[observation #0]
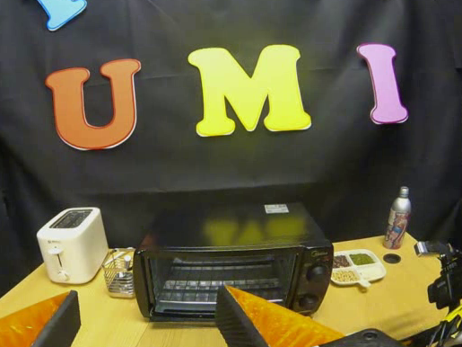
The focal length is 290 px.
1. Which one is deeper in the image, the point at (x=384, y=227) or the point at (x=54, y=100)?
point at (x=384, y=227)
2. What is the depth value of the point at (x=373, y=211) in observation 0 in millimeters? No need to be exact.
856
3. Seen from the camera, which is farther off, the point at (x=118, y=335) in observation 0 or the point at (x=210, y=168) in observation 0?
point at (x=210, y=168) in observation 0
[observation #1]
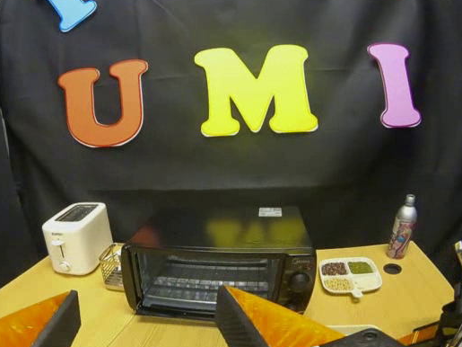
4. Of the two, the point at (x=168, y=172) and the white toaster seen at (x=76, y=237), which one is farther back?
point at (x=168, y=172)
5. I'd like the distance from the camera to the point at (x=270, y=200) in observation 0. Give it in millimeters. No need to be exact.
806
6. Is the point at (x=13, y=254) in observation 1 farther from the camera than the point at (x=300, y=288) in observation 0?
Yes.
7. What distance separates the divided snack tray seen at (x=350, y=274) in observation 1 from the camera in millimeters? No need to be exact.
571
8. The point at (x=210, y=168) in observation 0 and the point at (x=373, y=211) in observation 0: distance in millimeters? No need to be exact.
560
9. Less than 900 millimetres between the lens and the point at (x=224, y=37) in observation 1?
Yes.
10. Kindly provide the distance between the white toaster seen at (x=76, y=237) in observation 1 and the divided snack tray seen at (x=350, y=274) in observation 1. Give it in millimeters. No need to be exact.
624
